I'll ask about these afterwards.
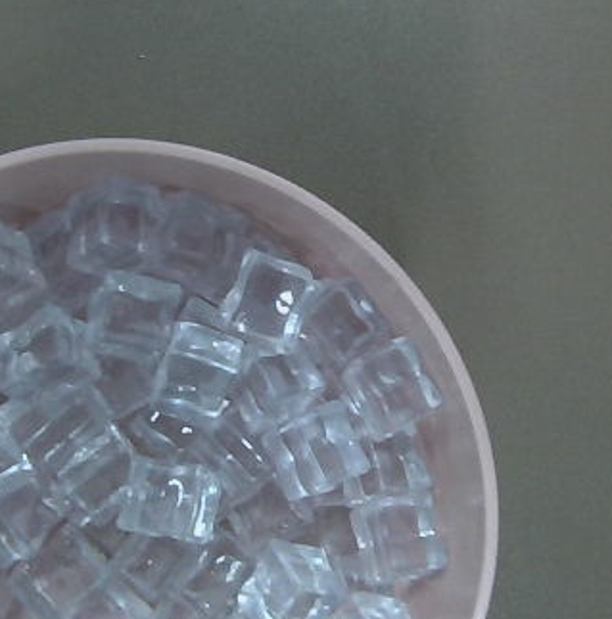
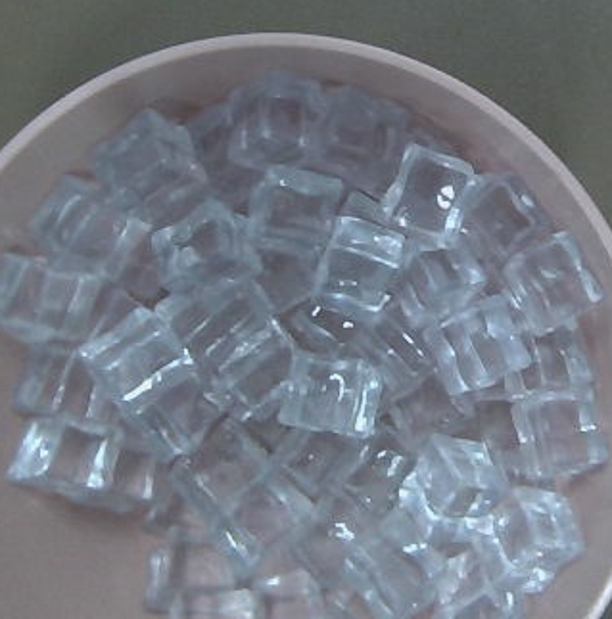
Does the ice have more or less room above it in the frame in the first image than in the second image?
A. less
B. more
B. more
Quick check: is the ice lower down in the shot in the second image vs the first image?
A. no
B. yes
A. no
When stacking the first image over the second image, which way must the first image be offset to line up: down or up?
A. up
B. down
A. up
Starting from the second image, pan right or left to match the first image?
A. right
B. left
A. right
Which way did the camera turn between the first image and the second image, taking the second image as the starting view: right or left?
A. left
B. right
B. right
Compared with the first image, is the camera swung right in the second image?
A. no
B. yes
A. no
